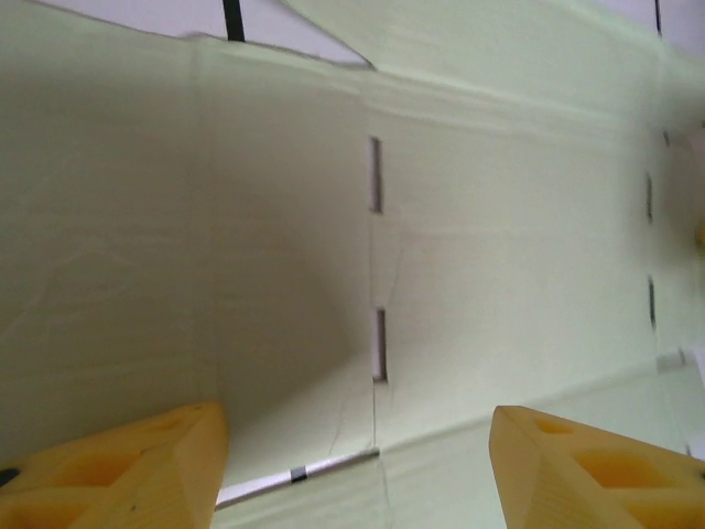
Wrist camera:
- For this image, determine the depth of the spot at (702,402). Measure in centimeters.
- It's about 22.1 cm away.
- Looking at this photo, is the spot at (682,34) farther from the camera than the spot at (429,293)?
- yep
- Can you estimate how far the spot at (210,356) is from the spot at (462,31)? Measure in centimeters.
- Roughly 12.1 cm in a straight line.
- Need depth of the spot at (462,31) from the camera. Measure in centimeters.
- The depth is 13.5 cm.
- What's the z-distance of the spot at (370,359) from the camera? Measure in centimeters.
- About 11.8 cm.
